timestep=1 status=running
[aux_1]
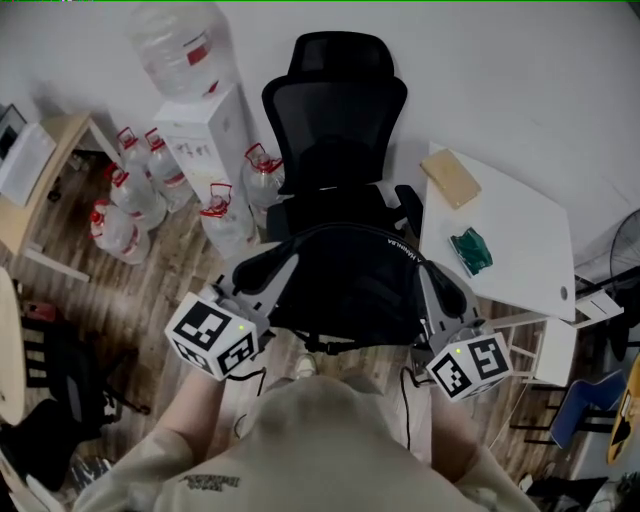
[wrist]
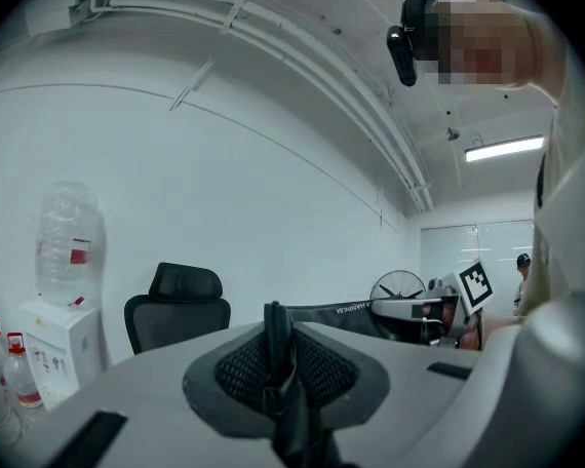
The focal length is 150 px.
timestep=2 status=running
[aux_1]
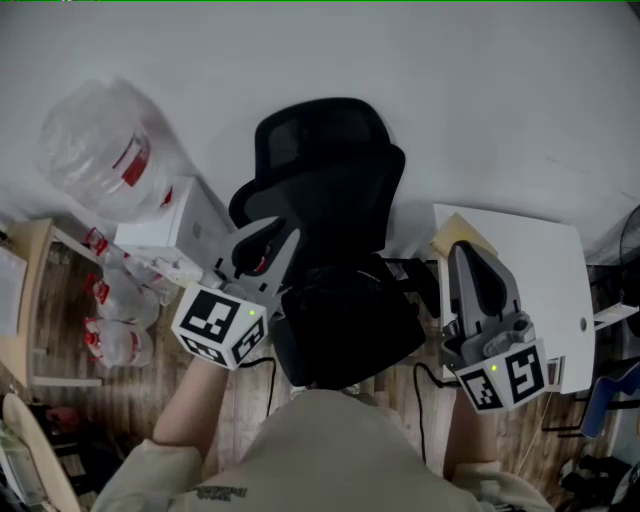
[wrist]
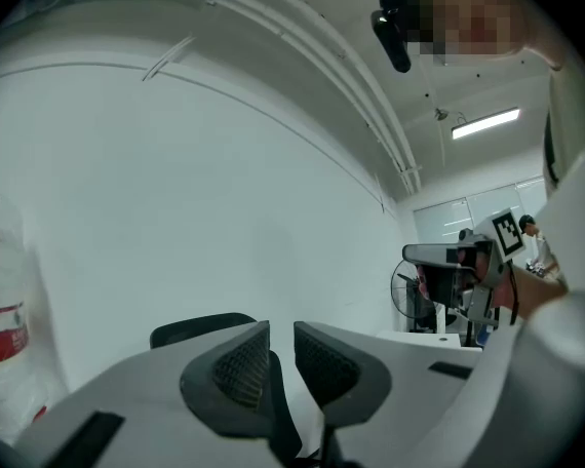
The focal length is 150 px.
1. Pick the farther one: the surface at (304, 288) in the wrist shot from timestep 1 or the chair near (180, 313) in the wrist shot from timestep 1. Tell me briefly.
the surface at (304, 288) in the wrist shot from timestep 1
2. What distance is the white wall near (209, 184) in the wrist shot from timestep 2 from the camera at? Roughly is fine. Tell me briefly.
519 millimeters from the camera.
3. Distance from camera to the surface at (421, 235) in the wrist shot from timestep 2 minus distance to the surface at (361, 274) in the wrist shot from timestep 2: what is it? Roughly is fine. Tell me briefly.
About 1482 millimeters further away.
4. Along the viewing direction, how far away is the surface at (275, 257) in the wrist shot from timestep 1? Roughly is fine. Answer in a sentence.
It's about 1061 millimeters away.
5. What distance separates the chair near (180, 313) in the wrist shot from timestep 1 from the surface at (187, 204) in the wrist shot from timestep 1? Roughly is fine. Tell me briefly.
About 584 millimeters apart.
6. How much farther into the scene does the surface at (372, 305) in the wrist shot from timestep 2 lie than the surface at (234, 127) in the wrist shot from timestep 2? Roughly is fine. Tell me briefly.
About 540 millimeters.
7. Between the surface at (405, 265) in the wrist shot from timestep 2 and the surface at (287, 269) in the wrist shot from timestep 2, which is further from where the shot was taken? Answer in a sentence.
The surface at (405, 265) in the wrist shot from timestep 2 is farther.
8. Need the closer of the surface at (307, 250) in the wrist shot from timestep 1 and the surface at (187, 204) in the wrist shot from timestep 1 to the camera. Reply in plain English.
Going with the surface at (187, 204) in the wrist shot from timestep 1.
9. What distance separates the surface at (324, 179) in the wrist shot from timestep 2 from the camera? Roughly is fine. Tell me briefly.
Close to 1093 millimeters.
